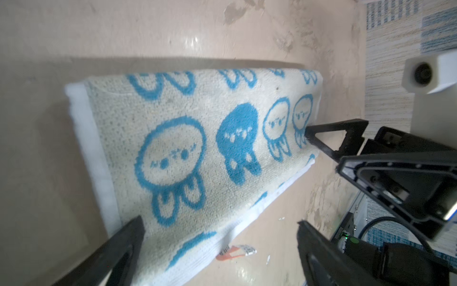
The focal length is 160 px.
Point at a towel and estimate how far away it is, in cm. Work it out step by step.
Location: (194, 145)
Edges: (193, 70), (203, 267)
Size in pixels = sqrt((203 - 193)^2 + (267 - 70)^2) = 197 px
Actual size ≈ 13.9 cm
Depth = focal length * actual size / size in pixels = 160 * 13.9 / 197 = 11.3 cm
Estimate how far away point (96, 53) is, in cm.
8.8
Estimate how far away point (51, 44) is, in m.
0.077
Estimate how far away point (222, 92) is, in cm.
12.0
